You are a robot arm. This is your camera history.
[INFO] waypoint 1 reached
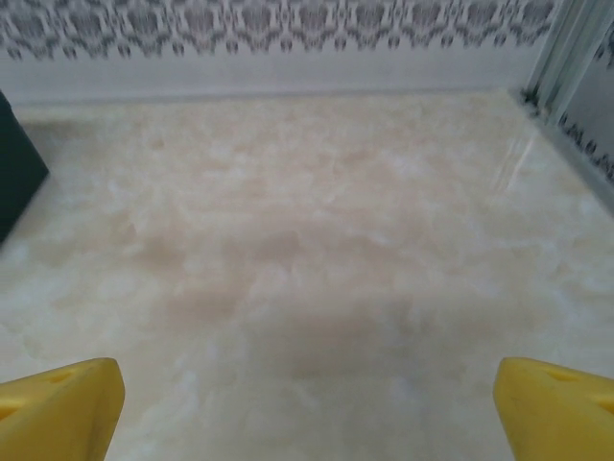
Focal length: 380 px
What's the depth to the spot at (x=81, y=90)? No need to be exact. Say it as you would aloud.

Four hundred thirty-nine millimetres

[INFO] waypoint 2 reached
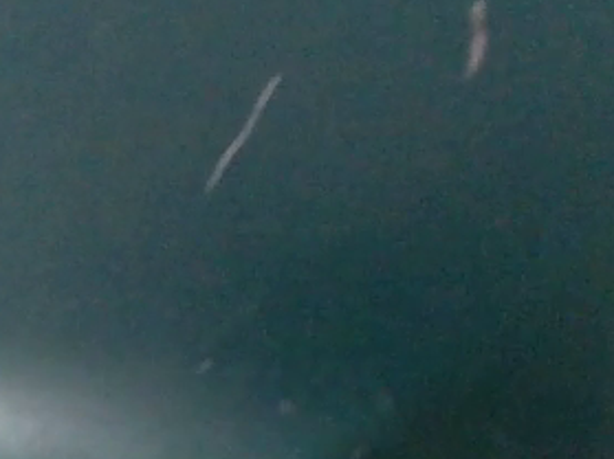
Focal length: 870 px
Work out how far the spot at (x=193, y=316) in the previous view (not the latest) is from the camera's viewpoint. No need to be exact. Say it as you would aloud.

Two hundred thirty-one millimetres

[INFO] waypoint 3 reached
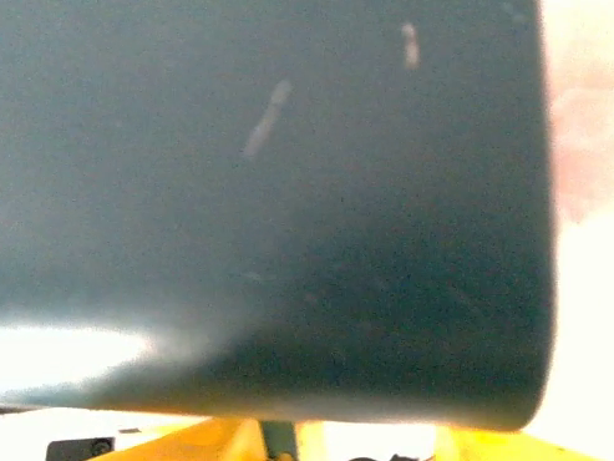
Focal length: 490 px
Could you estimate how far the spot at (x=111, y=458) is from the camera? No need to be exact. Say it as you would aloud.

Seventy-four millimetres

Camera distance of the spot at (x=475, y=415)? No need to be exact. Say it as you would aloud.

Fifty-six millimetres

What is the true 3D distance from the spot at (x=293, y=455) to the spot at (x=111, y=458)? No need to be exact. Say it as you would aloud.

Forty-nine millimetres

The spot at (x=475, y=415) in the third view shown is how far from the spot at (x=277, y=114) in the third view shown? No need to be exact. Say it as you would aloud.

Forty-two millimetres

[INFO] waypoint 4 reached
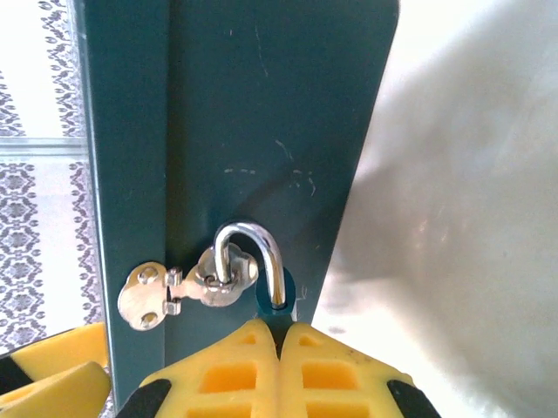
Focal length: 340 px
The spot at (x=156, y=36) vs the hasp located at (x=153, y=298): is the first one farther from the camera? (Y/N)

N

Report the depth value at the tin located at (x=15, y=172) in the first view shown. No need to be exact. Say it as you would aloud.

Two hundred eighty-seven millimetres

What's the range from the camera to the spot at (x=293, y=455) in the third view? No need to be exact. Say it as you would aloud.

One hundred twelve millimetres

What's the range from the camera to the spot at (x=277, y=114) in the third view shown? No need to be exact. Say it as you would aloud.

Fifty-seven millimetres

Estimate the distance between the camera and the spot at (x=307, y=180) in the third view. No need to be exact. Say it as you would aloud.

Fifty-six millimetres

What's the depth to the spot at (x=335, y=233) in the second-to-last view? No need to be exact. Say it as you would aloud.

Fifty-five millimetres

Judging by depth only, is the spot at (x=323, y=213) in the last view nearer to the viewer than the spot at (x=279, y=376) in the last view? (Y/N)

N

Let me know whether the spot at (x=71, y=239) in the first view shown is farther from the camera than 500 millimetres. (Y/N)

N

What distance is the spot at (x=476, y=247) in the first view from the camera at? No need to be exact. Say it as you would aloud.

Two hundred sixty-seven millimetres

